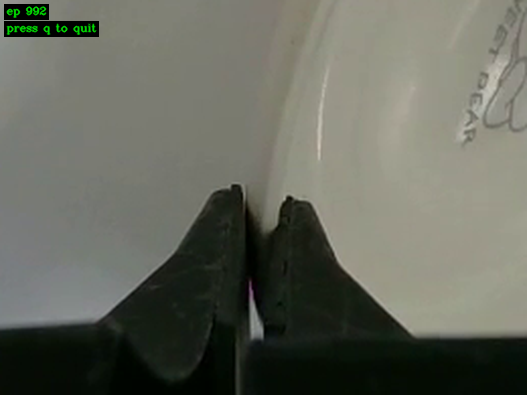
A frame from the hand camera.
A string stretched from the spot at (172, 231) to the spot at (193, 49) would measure 2.5 in.
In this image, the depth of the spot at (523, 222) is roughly 8.6 in.
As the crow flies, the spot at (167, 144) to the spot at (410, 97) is 4.3 in.
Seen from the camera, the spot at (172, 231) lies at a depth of 10.9 in.
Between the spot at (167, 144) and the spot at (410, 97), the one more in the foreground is the spot at (410, 97).
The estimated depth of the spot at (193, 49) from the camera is 10.0 in.
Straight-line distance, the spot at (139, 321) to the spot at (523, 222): 6.1 in.
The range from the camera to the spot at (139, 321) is 3.5 in.
